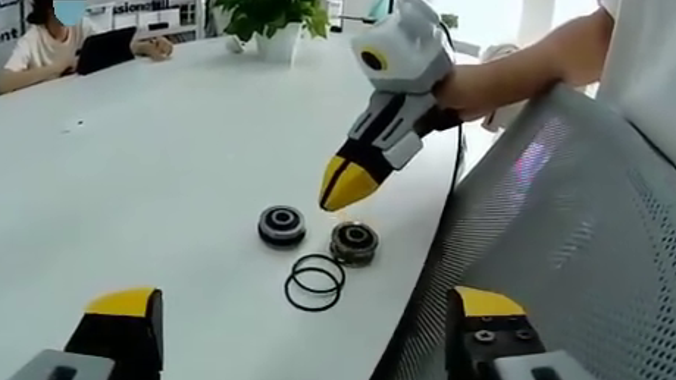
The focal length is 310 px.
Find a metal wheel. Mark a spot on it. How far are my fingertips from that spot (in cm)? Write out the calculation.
Where the fingertips would meet: pixel (324, 295), depth ≈ 11.6 cm
Metal wheel: pixel (353, 242), depth ≈ 25.9 cm
Ahead = object depth - fingertip depth = 25.9 - 11.6 = 14.3 cm
Right of the fingertips ≈ 2.9 cm
Down from the fingertips ≈ 2.1 cm
Total distance = sqrt(ahead^2 + right^2 + down^2) = sqrt(14.3^2 + 2.9^2 + 2.1^2) = 14.7 cm
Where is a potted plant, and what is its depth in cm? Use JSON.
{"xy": [269, 8], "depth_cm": 84.6}
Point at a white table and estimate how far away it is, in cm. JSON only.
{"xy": [74, 192], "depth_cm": 29.3}
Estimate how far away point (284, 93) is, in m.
0.662
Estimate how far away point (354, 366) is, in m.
0.173
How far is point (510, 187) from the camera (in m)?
0.255
